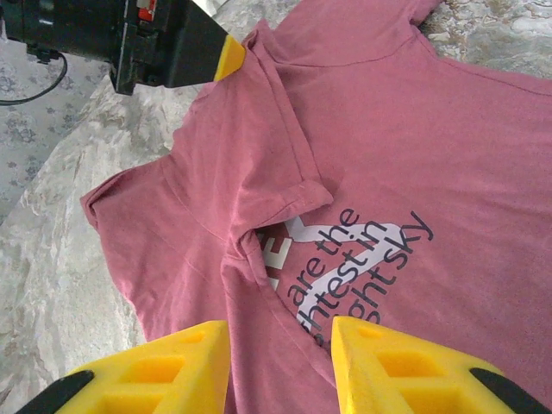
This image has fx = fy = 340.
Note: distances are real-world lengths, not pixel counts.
Measured point to point, the spot at <222, 51> and the spot at <301, 225> are 139 mm apart.
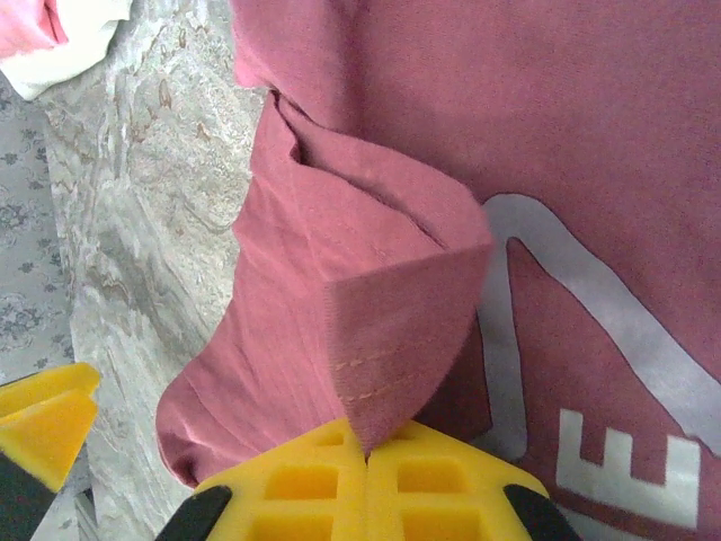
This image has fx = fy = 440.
Measured point to point, the spot at <79, 24> and the spot at <531, 300> are 280 mm apart.
